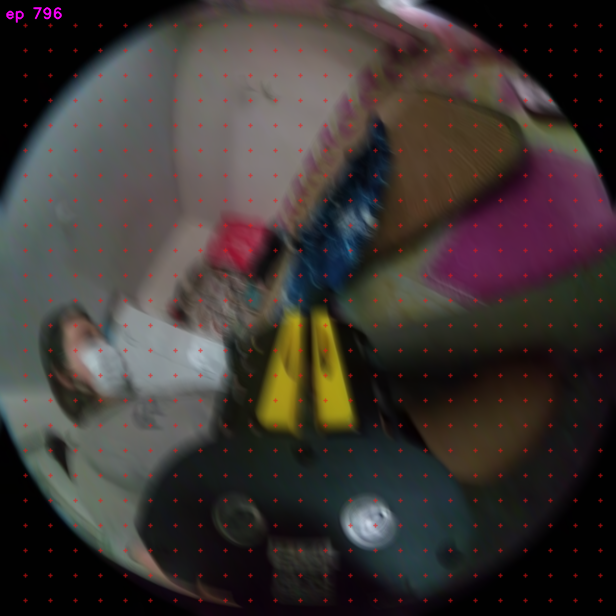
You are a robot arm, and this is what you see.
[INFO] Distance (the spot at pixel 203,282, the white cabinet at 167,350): 6 ft
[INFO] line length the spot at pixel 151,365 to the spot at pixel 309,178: 14 ft
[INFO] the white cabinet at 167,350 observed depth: 9 ft
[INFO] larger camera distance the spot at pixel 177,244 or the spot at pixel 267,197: The spot at pixel 177,244
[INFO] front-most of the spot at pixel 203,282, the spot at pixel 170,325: The spot at pixel 170,325
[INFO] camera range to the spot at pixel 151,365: 8 ft
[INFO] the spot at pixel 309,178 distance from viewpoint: 8 ft
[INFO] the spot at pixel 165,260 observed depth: 12 ft
